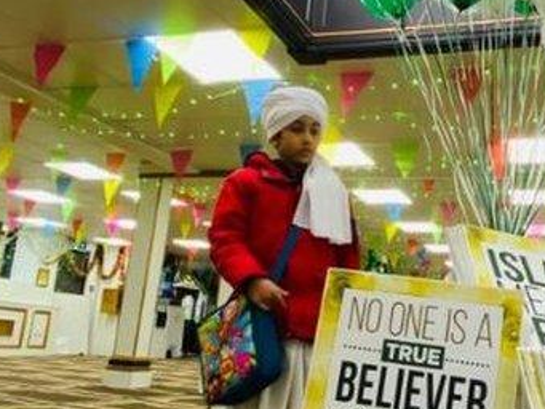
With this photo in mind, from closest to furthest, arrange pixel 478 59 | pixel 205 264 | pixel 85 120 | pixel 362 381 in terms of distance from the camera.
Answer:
1. pixel 362 381
2. pixel 478 59
3. pixel 85 120
4. pixel 205 264

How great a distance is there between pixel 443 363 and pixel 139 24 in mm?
3865

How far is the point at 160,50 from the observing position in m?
4.83

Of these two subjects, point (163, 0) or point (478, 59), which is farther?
point (163, 0)

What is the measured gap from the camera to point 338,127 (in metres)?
5.76

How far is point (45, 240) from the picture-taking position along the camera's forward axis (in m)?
14.7

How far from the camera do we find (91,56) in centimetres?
519

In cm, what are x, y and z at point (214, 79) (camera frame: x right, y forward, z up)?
(-38, 518, 89)

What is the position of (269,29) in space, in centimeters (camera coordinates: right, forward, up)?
(1, 418, 102)

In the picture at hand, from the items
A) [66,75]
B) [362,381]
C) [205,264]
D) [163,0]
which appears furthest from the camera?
[205,264]

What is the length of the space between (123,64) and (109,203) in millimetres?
3966

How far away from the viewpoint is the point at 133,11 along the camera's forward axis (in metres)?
4.35

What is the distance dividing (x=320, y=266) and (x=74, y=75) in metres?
4.47

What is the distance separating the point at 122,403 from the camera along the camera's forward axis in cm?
569

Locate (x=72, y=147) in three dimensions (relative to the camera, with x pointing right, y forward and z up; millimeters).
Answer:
(-2016, 7789, 563)

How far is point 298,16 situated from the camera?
13.1 ft

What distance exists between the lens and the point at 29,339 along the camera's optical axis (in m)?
14.3

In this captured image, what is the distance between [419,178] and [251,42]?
3405 mm

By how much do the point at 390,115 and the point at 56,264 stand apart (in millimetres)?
11112

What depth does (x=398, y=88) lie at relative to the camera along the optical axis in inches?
186

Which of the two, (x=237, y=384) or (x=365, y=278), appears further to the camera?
(x=237, y=384)

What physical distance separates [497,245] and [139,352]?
6526 millimetres
